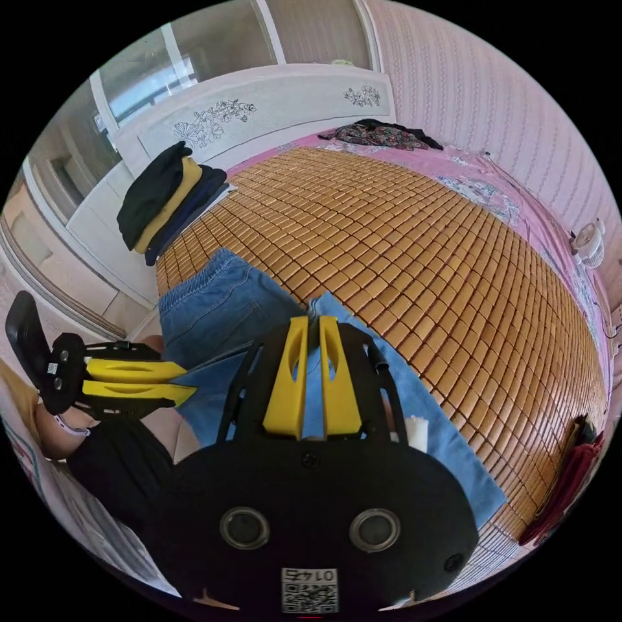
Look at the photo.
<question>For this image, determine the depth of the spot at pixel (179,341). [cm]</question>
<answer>29.3 centimetres</answer>
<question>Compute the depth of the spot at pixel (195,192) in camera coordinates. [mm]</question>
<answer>501 millimetres</answer>
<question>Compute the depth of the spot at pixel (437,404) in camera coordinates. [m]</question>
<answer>0.214 metres</answer>
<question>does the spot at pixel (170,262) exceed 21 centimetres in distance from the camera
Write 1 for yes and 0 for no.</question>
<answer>1</answer>
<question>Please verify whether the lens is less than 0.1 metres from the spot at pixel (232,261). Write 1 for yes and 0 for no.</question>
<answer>0</answer>
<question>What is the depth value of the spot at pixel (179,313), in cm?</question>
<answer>31.6 centimetres</answer>
